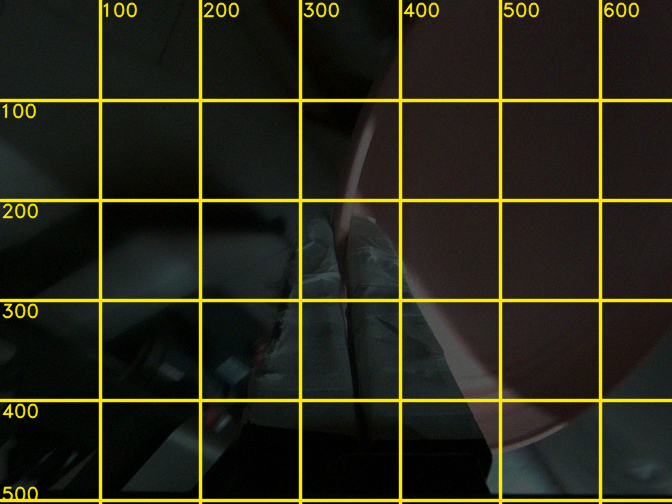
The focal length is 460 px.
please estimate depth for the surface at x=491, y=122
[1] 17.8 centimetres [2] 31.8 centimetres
1
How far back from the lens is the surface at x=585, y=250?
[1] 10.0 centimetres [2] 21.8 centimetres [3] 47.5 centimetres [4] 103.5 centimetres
2
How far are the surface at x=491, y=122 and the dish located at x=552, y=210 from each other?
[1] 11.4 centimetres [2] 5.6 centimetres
2
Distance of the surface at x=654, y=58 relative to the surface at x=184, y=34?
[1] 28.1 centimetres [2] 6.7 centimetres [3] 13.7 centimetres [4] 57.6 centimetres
4
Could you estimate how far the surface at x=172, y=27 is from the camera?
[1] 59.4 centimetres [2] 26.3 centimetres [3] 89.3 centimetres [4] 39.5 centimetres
1
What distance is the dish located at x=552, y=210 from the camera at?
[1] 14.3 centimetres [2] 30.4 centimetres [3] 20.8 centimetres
3
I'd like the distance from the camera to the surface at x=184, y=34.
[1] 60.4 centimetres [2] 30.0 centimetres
1
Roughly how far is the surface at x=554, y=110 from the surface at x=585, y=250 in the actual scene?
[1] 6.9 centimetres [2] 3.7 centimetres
1
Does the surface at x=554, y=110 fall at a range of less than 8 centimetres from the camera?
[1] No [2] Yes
1
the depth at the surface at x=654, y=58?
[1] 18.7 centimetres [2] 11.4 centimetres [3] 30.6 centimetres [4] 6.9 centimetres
1
